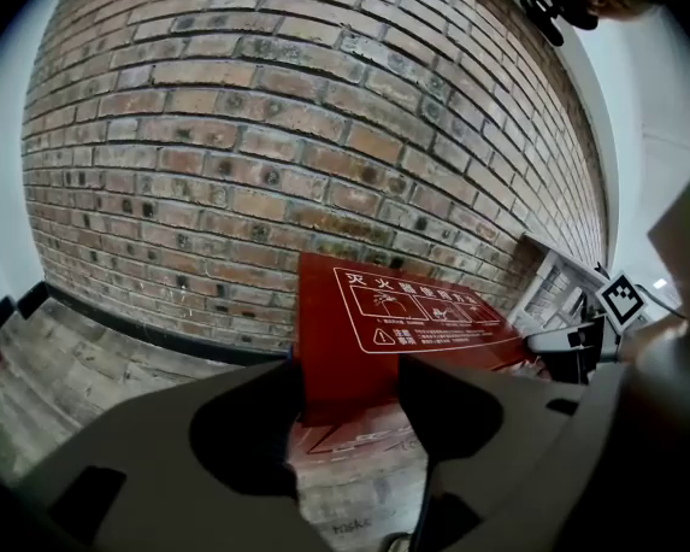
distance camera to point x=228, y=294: 410 mm
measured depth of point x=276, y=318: 477 mm
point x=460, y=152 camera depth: 319 mm
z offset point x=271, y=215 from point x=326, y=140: 55 mm
